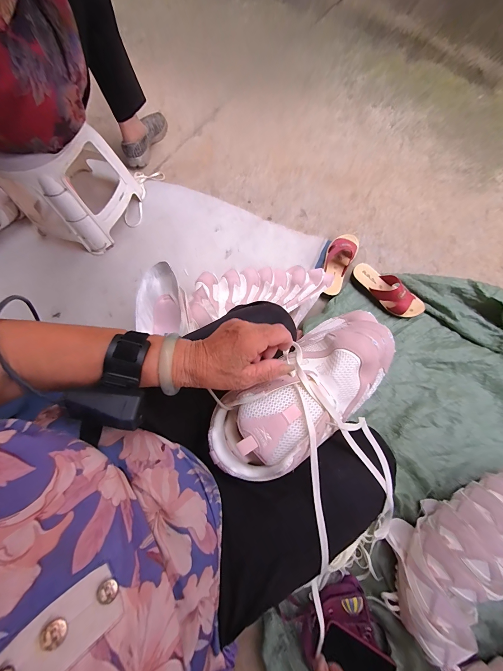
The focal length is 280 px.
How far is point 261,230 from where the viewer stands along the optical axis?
35.62 inches

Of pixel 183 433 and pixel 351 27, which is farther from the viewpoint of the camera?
pixel 351 27

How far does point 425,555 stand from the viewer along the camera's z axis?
0.590 metres

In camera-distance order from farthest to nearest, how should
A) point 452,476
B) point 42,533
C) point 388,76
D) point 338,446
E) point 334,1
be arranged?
point 334,1, point 388,76, point 452,476, point 338,446, point 42,533

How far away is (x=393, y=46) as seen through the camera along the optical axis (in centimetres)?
116.1

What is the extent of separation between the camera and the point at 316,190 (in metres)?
0.961

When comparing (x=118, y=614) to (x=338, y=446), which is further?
(x=338, y=446)

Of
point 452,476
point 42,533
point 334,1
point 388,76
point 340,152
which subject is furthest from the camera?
point 334,1

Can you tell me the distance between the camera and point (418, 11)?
1.198 m

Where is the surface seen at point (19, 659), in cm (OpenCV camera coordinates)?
(-11.8, 16.5, 14.3)

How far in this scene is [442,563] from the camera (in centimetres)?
56.4

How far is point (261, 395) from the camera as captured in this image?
322 mm

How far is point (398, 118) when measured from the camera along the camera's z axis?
3.479 feet

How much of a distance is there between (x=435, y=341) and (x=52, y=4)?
1118mm

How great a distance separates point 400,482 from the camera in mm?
693

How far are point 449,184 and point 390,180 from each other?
0.203 m

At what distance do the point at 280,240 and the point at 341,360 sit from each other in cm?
64.2

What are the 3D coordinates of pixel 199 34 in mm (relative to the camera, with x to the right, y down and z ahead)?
(-239, -1391, 1293)

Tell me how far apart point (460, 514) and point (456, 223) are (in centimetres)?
85.0

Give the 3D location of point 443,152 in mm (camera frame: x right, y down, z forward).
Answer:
(691, -658, 1008)

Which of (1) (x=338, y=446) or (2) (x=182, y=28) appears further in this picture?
(2) (x=182, y=28)

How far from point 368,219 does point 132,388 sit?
94.1 centimetres

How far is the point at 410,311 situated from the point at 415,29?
1284 mm
